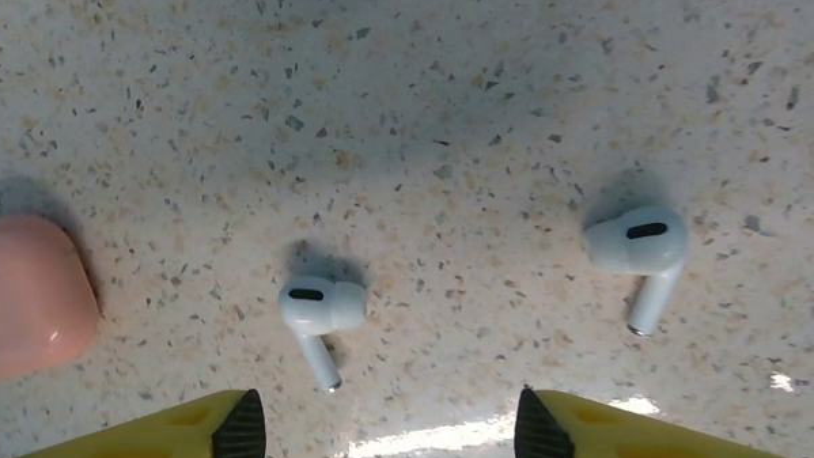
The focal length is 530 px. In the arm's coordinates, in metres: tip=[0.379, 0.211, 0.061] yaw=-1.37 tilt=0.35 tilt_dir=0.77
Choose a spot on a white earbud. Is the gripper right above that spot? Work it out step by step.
White earbud: pixel (643, 242)
Going straight down, the gripper lands at: (423, 319)
Offset right in the image ≈ 0.049 m
Offset up in the image ≈ 0.026 m
Image right, in the arm's axes = (cos(yaw), sin(yaw)) = (cos(-1.37), sin(-1.37)) = (0.199, -0.980)
Image up, in the arm's axes = (-sin(yaw), cos(yaw)) = (0.980, 0.199)
Move = offset right × image right + offset up × image up = 0.049 × (0.199, -0.980) + 0.026 × (0.980, 0.199) = (0.035, -0.043) m
New position = tip + move = (0.379, 0.211) + (0.035, -0.043) = (0.414, 0.168) m
Distance to move = √(0.035² + (-0.043)²) = 0.055 m
Lined up (within 0.02 m)? 0.055 ≥ 0.02, so no
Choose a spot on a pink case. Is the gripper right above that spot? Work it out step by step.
Pink case: pixel (21, 310)
Going straight down, the gripper lands at: (423, 319)
Offset right in the image ≈ -0.106 m
Offset up in the image ≈ 0.003 m
Image right, in the arm's axes = (cos(yaw), sin(yaw)) = (cos(-1.37), sin(-1.37)) = (0.199, -0.980)
Image up, in the arm's axes = (-sin(yaw), cos(yaw)) = (0.980, 0.199)
Move = offset right × image right + offset up × image up = -0.106 × (0.199, -0.980) + 0.003 × (0.980, 0.199) = (-0.018, 0.104) m
New position = tip + move = (0.379, 0.211) + (-0.018, 0.104) = (0.361, 0.315) m
Distance to move = √((-0.018)² + 0.104²) = 0.106 m
Lined up (within 0.02 m)? 0.106 ≥ 0.02, so no
